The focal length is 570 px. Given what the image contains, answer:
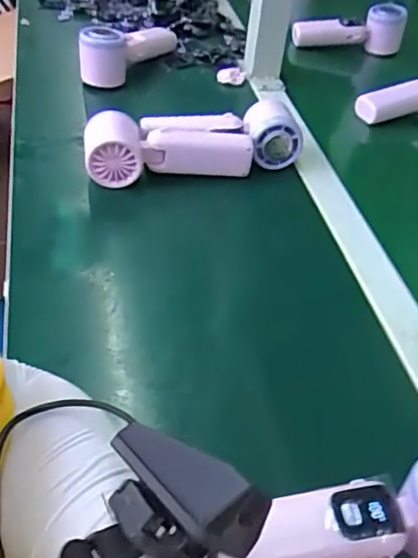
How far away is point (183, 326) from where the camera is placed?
0.627 metres

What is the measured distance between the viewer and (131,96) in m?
0.755

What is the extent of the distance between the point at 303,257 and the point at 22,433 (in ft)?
1.319

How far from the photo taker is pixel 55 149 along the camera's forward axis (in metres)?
0.657

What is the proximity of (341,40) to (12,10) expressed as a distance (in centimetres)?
84.0

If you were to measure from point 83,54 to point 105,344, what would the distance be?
45.9 cm

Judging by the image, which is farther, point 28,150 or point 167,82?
point 167,82

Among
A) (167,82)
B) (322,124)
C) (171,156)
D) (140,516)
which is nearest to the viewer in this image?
(140,516)

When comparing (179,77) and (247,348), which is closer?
(247,348)

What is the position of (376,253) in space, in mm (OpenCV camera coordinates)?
(163, -24, 561)

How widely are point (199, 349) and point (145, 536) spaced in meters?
0.434

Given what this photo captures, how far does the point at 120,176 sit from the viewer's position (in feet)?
1.934

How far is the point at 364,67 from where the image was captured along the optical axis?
3.118 feet

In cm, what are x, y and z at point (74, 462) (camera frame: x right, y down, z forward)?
(-6.3, 8.6, 26.1)

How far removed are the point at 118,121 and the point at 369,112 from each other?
33.0 cm

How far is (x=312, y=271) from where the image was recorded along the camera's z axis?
1.977ft

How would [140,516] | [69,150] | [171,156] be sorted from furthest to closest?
[69,150]
[171,156]
[140,516]

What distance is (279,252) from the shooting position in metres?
0.603

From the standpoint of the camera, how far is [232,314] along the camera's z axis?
62.1cm

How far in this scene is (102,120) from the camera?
597mm

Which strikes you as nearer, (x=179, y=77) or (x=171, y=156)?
(x=171, y=156)

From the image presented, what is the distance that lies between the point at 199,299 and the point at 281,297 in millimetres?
87

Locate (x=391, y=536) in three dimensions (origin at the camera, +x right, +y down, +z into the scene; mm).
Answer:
(100, 141, 298)
